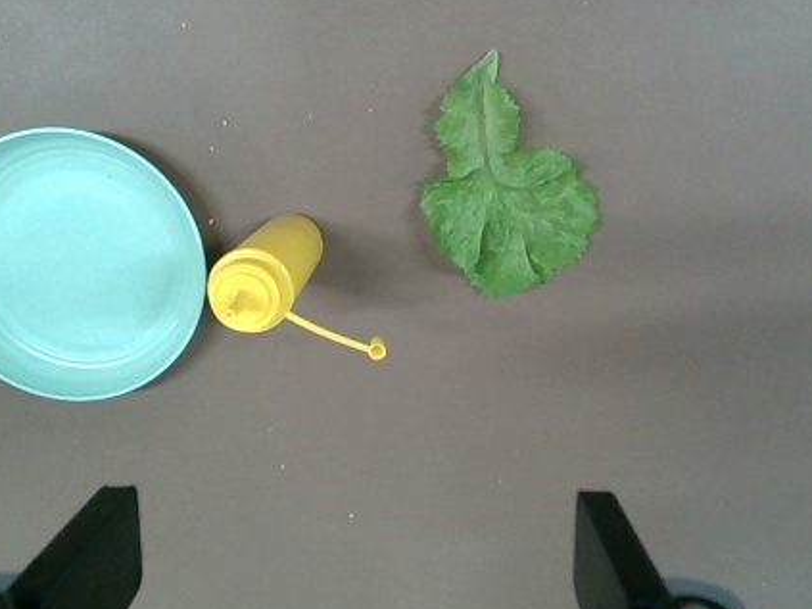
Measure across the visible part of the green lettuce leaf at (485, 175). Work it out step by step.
Real size ≈ 14.4 cm
Edge pixels: (439, 111), (555, 272)
Size in the image = √((555 − 439)² + (272 − 111)²) = 198 px
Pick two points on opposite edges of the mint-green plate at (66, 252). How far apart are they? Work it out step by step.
Real size ≈ 19.7 cm
Edge pixels: (65, 129), (65, 398)
Size in the image = 398 − 129 = 269 px
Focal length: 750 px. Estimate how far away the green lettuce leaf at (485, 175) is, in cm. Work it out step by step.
Distance from the camera = focal length × real size / size in the image = 750 × 14.4 / 198 = 54.5 cm
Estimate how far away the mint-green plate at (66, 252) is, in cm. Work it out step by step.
Distance from the camera = focal length × real size / size in the image = 750 × 19.7 / 269 = 54.9 cm
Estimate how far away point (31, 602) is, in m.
0.11
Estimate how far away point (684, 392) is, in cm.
56.9
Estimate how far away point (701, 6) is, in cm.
51.3
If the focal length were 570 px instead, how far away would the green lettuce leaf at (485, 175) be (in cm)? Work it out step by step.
Distance from the camera = focal length × real size / size in the image = 570 × 14.4 / 198 = 41.5 cm
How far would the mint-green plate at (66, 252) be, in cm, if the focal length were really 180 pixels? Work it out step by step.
Distance from the camera = focal length × real size / size in the image = 180 × 19.7 / 269 = 13.2 cm
